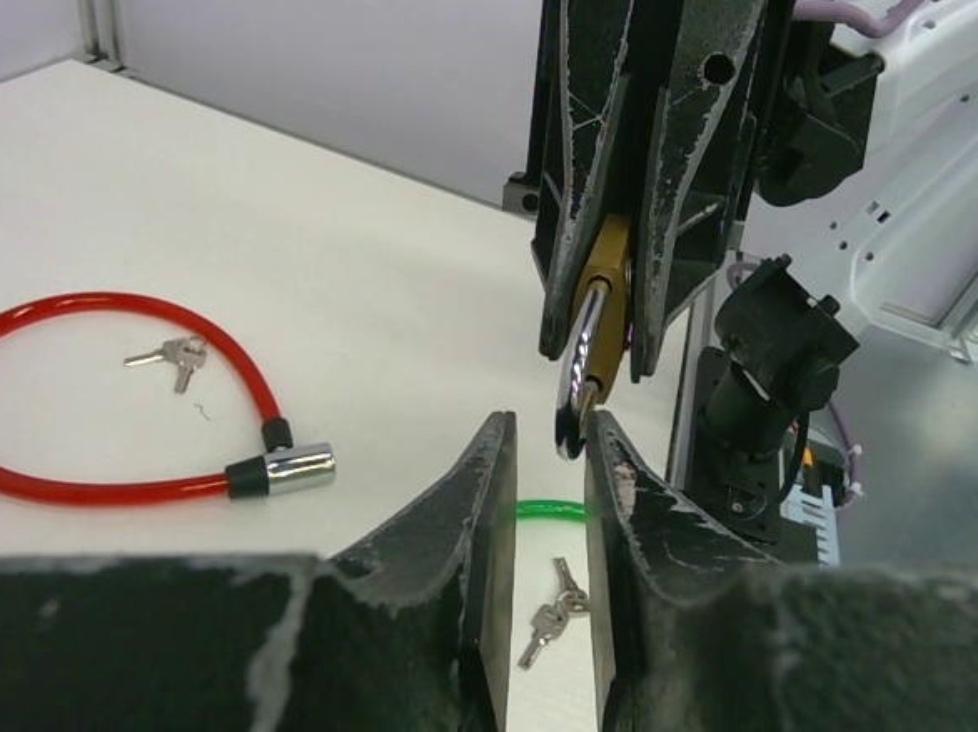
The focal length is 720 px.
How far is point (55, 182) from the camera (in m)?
0.597
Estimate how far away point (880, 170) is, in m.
0.456
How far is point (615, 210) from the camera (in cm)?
17.3
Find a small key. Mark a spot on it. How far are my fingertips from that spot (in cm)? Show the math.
Where the fingertips would meet: at (552, 424), depth ~ 14.9 cm
Small key: at (548, 622), depth ~ 41.5 cm
Ahead = object depth - fingertip depth = 41.5 - 14.9 = 26.6 cm
Right of the fingertips ~ -0.6 cm
Down from the fingertips ~ 14.8 cm
Straight-line distance = sqrt(ahead**2 + right**2 + down**2) = sqrt(26.6**2 + (-0.6)**2 + 14.8**2) = 30.4 cm
